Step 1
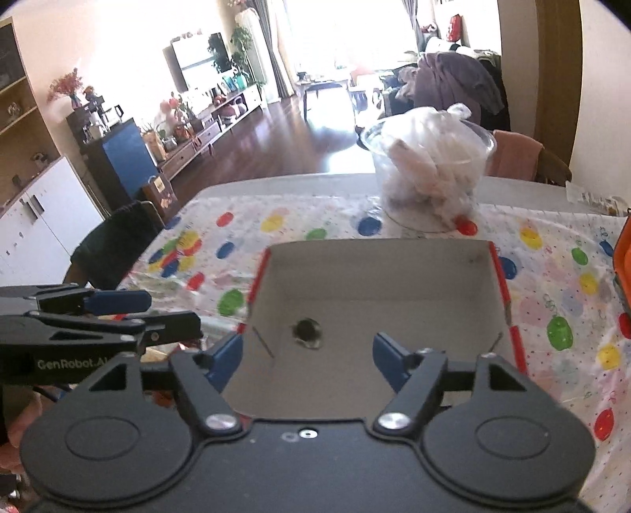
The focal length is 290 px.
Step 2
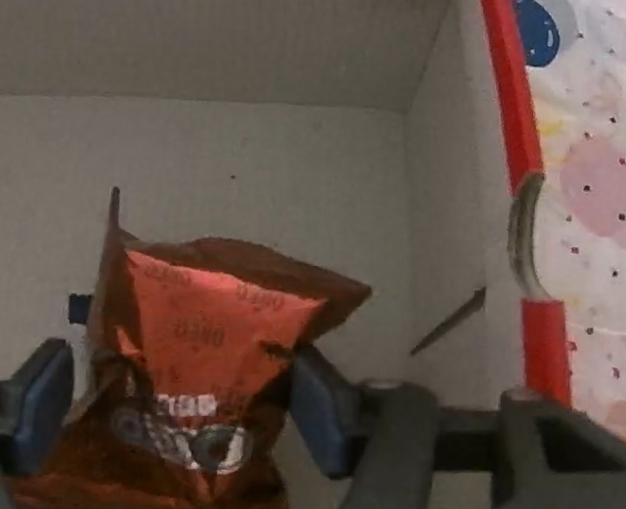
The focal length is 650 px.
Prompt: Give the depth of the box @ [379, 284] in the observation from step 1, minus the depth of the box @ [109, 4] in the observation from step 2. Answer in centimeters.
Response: 18.1

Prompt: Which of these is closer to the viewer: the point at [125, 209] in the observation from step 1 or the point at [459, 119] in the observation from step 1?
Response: point at [459, 119] in the observation from step 1

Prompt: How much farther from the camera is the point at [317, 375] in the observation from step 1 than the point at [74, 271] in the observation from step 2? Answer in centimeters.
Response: 12.4

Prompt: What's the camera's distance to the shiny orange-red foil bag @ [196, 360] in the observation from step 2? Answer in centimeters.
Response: 12.4

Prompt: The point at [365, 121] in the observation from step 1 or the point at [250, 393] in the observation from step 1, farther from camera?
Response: point at [365, 121] in the observation from step 1

